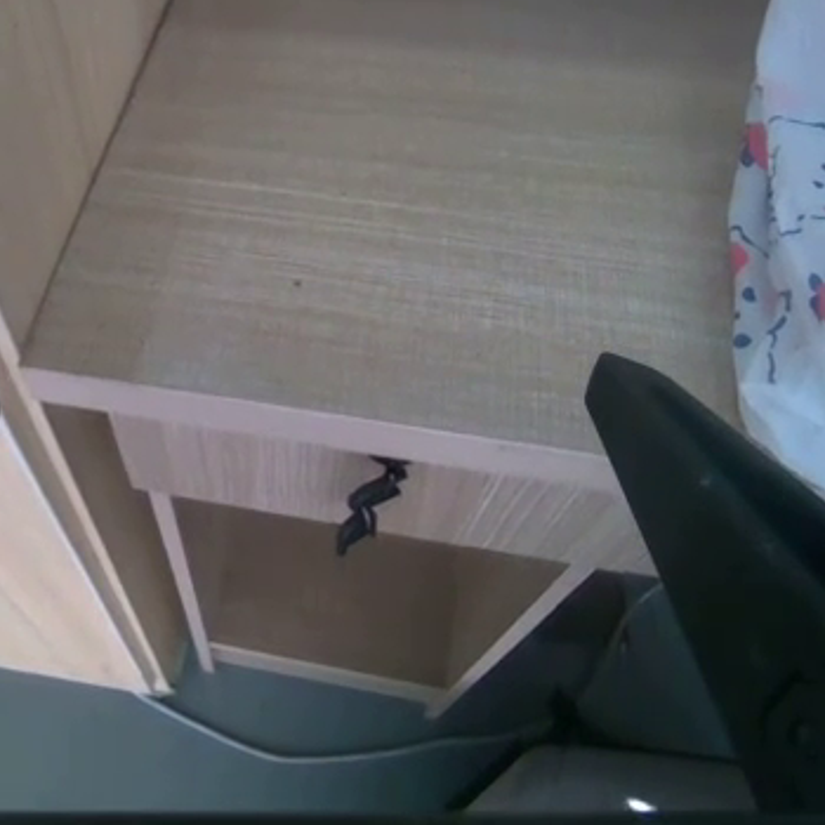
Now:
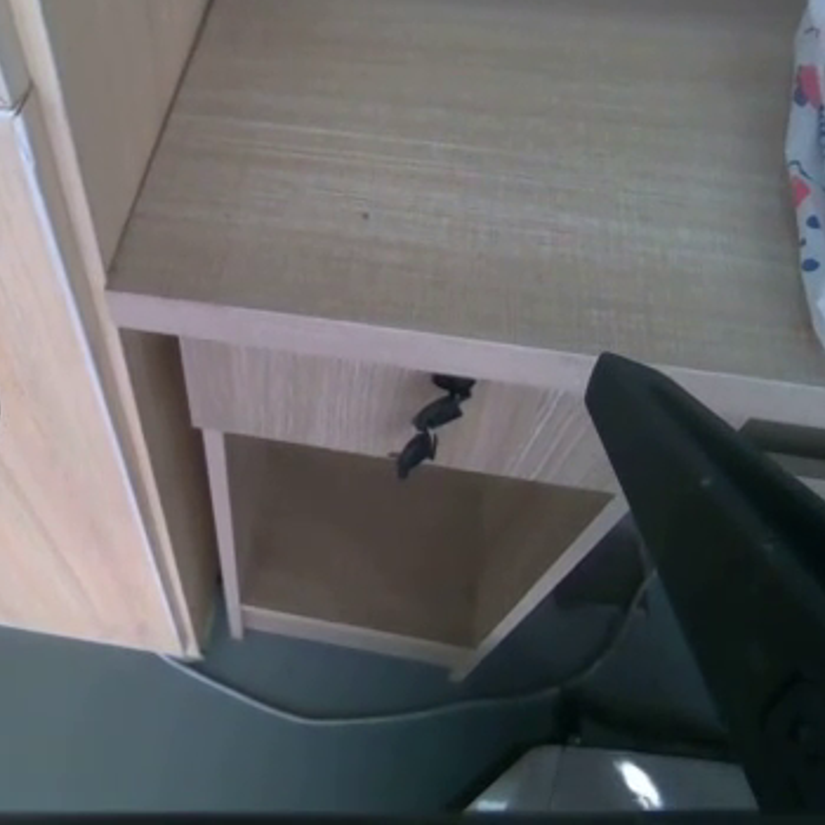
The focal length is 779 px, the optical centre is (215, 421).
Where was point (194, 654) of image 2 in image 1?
[163, 688]
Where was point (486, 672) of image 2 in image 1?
[460, 712]
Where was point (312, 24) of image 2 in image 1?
[255, 71]
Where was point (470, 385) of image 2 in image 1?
[406, 466]
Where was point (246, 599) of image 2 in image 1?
[214, 638]
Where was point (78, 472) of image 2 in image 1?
[17, 532]
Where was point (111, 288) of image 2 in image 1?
[26, 365]
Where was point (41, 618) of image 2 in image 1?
[4, 657]
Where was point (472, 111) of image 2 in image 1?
[417, 168]
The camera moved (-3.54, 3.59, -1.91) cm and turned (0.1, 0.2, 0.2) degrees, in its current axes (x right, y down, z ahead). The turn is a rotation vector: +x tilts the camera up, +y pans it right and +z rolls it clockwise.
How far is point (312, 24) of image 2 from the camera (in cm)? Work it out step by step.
Match in image 1: (255, 71)
Lens distortion: small
Corrected for the turn = (255, 71) rotated by (-0.1, -0.2, -0.2) degrees = (251, 73)
Parallax in x = 251 - 312 = -61 px
Pixels from centre = 251 - 215 = 36 px
Depth = (focal length * move right - pixels from centre * move ahead) / parallax = (779 * (-3.54) - 36 * (-1.91)) / (-61) = (-2757.66 - (-68.76)) / (-61) = -2688.9 / (-61) = 44.1 cm
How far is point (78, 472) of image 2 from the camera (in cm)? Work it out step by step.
Match in image 1: (17, 532)
Lens distortion: small
Corrected for the turn = (17, 532) rotated by (-0.1, -0.2, -0.2) degrees = (14, 534)
Parallax in x = 14 - 78 = -64 px
Pixels from centre = 14 - 215 = -201 px
Depth = (focal length * move right - pixels from centre * move ahead) / parallax = (779 * (-3.54) - (-201) * (-1.91)) / (-64) = (-2757.66 - 383.91) / (-64) = -3141.57 / (-64) = 49.1 cm
